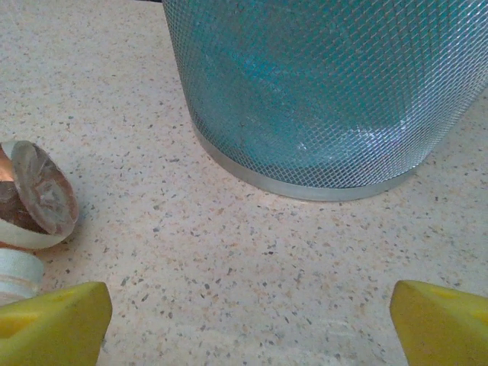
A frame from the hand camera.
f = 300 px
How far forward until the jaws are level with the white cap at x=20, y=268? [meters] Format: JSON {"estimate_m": 0.033}
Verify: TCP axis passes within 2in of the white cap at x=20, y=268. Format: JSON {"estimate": false}
